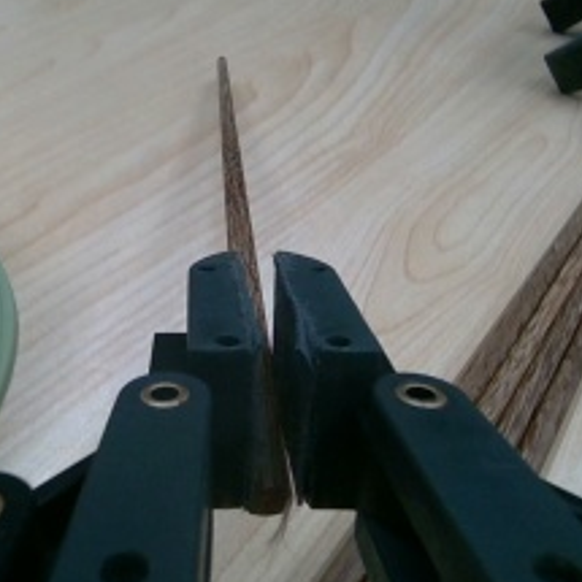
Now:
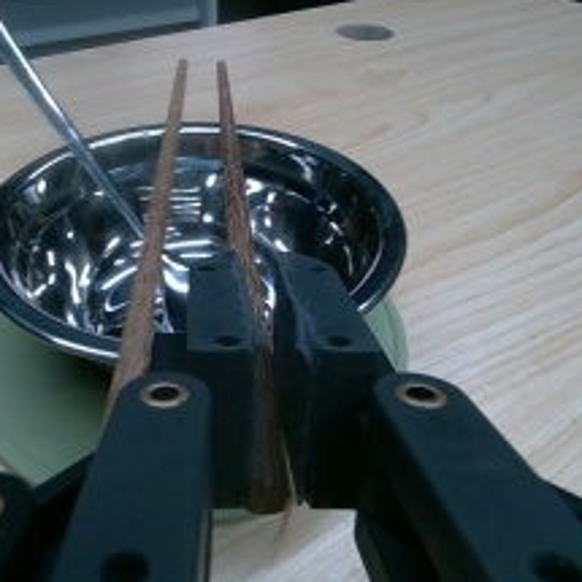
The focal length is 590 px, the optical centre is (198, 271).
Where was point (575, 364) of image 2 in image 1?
hidden
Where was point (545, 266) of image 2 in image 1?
[195, 200]
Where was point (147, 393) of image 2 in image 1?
on the gripper
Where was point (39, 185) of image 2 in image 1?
out of view
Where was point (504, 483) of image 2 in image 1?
on the gripper
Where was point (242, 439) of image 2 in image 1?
on the gripper
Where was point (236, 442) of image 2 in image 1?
on the gripper
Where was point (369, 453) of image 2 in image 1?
on the gripper
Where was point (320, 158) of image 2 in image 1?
out of view
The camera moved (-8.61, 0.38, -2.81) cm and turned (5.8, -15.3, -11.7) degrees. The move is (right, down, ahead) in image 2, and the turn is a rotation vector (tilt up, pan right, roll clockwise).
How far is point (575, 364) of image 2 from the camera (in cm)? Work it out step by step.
Match in image 1: hidden, so can't triangulate
Depth ≈ 20.7 cm
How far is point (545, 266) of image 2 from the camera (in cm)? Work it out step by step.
Match in image 1: (195, 200)
Lens distortion: small
Without the rotation = (195, 200) rotated by (-5.8, 15.3, 11.7) degrees = (364, 276)
Parallax in x = 364 − 545 = -181 px
Pixels from centre = 364 − 198 = 166 px
Depth = (focal length × move right − pixels from centre × move ahead) / parallax = (590 × (-8.61) − 166 × (-2.81)) / (-181) = (-5079.9 − (-466.46)) / (-181) = -4613.44 / (-181) = 25.5 cm
